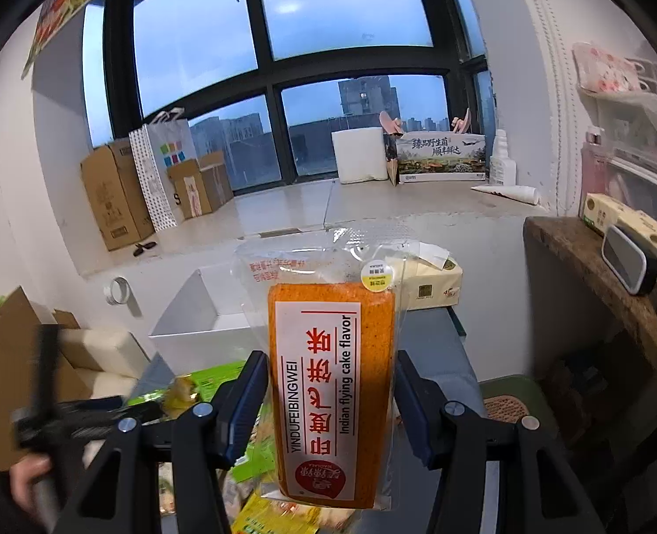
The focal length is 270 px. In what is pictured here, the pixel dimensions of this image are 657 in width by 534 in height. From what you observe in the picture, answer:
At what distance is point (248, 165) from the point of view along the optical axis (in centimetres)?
104.2

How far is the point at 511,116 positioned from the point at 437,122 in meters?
0.424

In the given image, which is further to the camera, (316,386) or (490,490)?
(490,490)

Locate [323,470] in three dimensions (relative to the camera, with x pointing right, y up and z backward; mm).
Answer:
(-2, -90, -95)

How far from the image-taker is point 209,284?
501 millimetres

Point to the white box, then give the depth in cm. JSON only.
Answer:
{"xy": [199, 322], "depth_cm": 45.7}

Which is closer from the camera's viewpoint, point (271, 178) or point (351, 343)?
point (351, 343)

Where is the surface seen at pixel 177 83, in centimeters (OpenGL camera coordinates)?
(-66.0, 83.6, -85.4)

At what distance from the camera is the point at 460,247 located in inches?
21.28

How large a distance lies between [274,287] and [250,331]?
0.718ft

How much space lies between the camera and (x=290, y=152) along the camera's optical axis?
99.9cm

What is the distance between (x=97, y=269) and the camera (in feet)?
2.151

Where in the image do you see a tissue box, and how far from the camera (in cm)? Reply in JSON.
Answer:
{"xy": [432, 283], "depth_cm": 42.3}

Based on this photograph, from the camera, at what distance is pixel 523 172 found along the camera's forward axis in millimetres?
545

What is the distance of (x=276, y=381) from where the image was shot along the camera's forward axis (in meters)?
0.100

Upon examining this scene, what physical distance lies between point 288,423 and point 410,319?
0.373 meters

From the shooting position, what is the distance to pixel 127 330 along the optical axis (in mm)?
754

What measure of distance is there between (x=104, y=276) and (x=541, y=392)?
1558 millimetres

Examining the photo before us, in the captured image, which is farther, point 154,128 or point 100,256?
point 100,256
